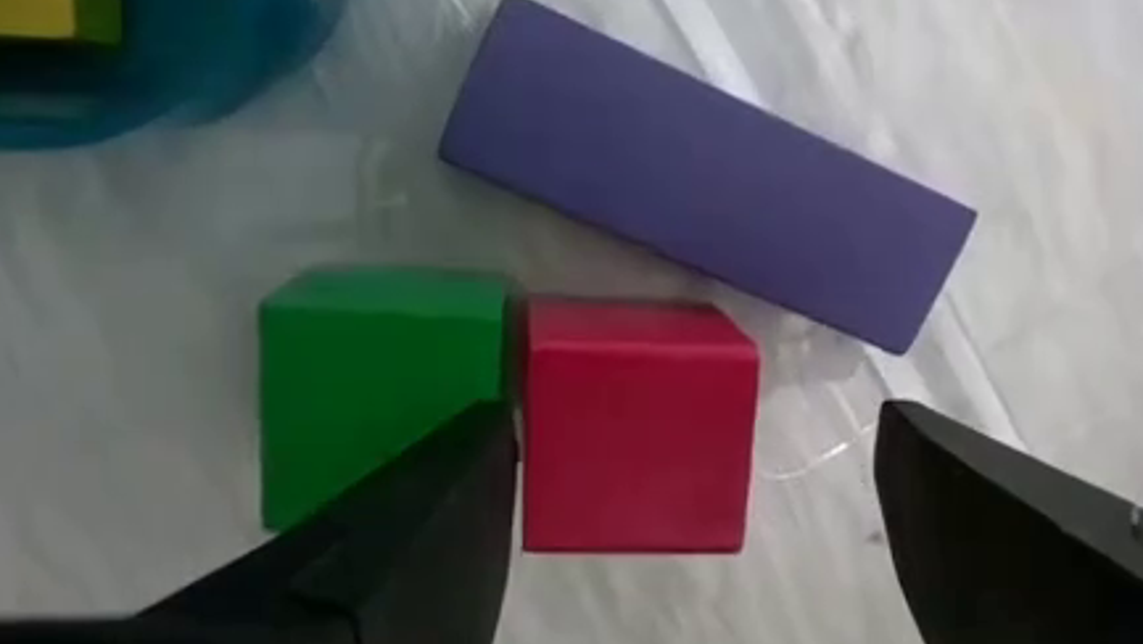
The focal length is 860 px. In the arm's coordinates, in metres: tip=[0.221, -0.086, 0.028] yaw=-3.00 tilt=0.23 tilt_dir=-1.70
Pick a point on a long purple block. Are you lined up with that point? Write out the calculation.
Long purple block: at (587, 128)
Where the gripper would land: (678, 435)
Gap right in the picture ~ -0.012 m
Gap up in the picture ~ 0.041 m
Picture right, in the arm's axes = (cos(yaw), sin(yaw)) = (cos(-3.00), sin(-3.00)) = (-0.990, -0.141)
Picture up, in the arm's axes = (-sin(yaw), cos(yaw)) = (0.141, -0.990)
Move = gap right * picture right + gap up * picture up = -0.012 * (-0.990, -0.141) + 0.041 * (0.141, -0.990) = (0.018, -0.039) m
Target = tip + move = (0.221, -0.086) + (0.018, -0.039) = (0.239, -0.125) m
Length of the move = sqrt(0.018**2 + (-0.039)**2) = 0.043 m
Lined up (within 0.02 m)? 0.043 >= 0.02, so no
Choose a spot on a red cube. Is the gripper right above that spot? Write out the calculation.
Red cube: at (640, 368)
Where the gripper would land: (678, 435)
Gap right in the picture ~ -0.006 m
Gap up in the picture ~ 0.009 m
Picture right, in the arm's axes = (cos(yaw), sin(yaw)) = (cos(-3.00), sin(-3.00)) = (-0.990, -0.141)
Picture up, in the arm's axes = (-sin(yaw), cos(yaw)) = (0.141, -0.990)
Move = gap right * picture right + gap up * picture up = -0.006 * (-0.990, -0.141) + 0.009 * (0.141, -0.990) = (0.007, -0.008) m
Target = tip + move = (0.221, -0.086) + (0.007, -0.008) = (0.228, -0.094) m
Length of the move = sqrt(0.007**2 + (-0.008)**2) = 0.011 m
Lined up (within 0.02 m)? 0.011 < 0.02, so yes
